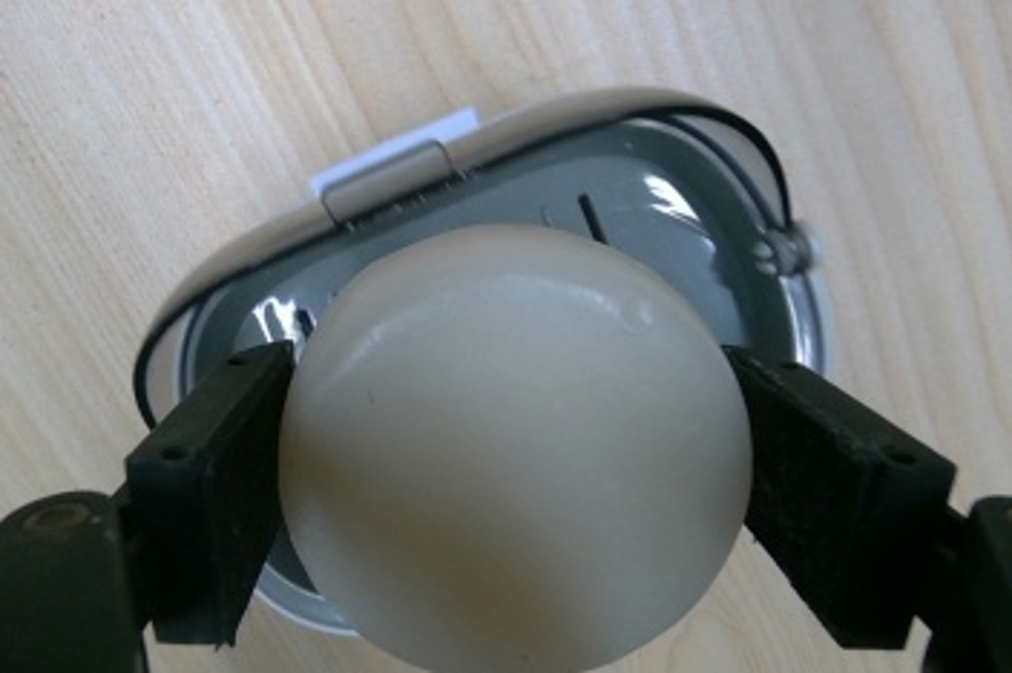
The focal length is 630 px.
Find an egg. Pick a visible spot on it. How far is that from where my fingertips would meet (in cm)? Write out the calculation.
Where the fingertips would meet: pixel (499, 381), depth: about 11.2 cm
Egg: pixel (513, 455), depth: about 7.7 cm
Ahead = object depth - fingertip depth = 7.7 - 11.2 = -3.5 cm
Right of the fingertips: about -0.1 cm
Down from the fingertips: about 0.7 cm
Straight-line distance = sqrt(ahead^2 + right^2 + down^2) = sqrt((-3.5)^2 + (-0.1)^2 + 0.7^2) = 3.6 cm
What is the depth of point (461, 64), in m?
0.151
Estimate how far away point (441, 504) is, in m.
0.079
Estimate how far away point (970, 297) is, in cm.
16.7
